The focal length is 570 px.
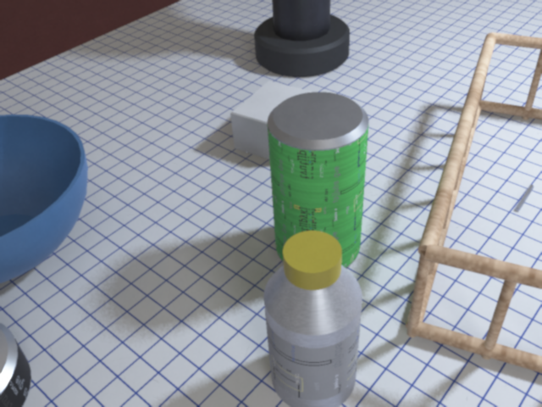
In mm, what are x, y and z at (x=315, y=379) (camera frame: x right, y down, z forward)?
(25, 98, 318)

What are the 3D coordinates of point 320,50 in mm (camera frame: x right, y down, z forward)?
(55, -171, 634)

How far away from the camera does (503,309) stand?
33.1 cm

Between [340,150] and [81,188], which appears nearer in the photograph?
[340,150]

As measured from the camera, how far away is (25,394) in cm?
35.4

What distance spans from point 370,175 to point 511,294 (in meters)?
0.210

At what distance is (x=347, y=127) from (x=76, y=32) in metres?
2.678

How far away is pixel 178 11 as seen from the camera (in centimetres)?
82.3

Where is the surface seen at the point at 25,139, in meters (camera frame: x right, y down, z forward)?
(-0.213, -0.056, 0.494)

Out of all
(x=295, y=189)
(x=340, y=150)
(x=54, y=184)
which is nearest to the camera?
(x=340, y=150)

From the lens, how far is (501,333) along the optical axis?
378 mm

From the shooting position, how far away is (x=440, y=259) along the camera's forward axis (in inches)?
12.74

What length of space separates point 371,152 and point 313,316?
0.280 metres

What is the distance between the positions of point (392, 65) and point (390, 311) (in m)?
0.363

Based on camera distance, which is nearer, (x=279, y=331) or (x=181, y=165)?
(x=279, y=331)

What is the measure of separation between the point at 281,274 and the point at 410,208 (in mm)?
209

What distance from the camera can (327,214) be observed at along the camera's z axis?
0.381 meters

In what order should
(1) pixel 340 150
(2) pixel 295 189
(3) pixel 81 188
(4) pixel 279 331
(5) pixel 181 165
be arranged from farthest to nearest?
(5) pixel 181 165 > (3) pixel 81 188 > (2) pixel 295 189 > (1) pixel 340 150 > (4) pixel 279 331

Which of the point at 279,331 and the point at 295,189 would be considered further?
the point at 295,189

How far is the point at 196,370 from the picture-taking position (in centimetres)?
37.0

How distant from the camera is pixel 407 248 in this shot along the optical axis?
44.1 cm

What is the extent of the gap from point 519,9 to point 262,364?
63.6cm

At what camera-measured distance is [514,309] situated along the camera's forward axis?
0.393 meters
